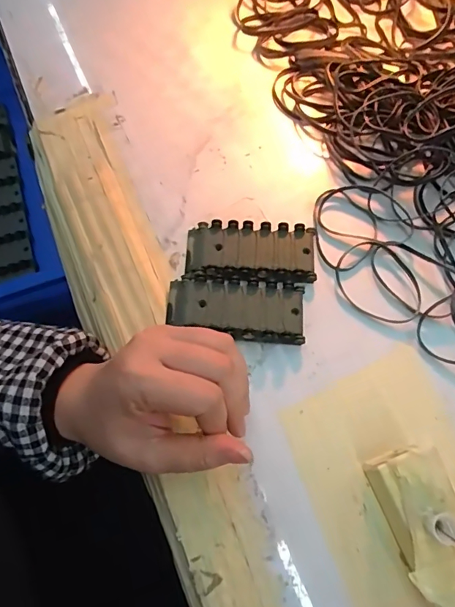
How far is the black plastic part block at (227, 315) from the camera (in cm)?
31.8
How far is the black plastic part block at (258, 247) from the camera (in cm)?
33.6
